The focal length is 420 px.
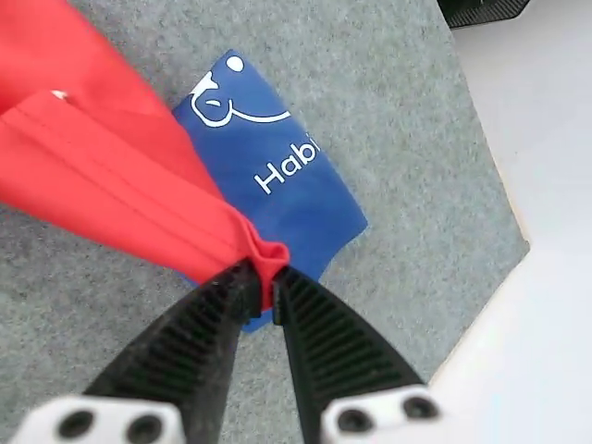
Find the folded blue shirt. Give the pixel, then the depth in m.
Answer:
(314,208), 0.325 m

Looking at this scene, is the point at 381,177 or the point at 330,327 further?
the point at 381,177

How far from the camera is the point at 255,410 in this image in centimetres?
36.8

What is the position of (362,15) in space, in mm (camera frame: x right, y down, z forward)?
(58, -165, 345)

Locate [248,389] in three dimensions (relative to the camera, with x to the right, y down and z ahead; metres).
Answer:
(-0.036, 0.147, 0.359)

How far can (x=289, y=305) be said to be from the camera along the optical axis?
0.12 metres

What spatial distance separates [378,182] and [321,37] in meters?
0.14

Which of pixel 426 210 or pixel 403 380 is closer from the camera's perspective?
pixel 403 380

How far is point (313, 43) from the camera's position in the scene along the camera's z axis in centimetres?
32.7

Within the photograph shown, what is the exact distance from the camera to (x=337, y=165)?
361mm

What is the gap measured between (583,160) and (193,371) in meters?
0.66

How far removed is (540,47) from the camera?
2.609ft

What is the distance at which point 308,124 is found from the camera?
1.111ft

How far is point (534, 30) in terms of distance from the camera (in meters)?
0.84

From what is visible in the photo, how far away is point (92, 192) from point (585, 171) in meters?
0.63

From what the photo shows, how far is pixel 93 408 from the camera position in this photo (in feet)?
0.24

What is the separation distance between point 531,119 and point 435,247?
394 mm

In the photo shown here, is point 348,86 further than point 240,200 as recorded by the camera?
Yes
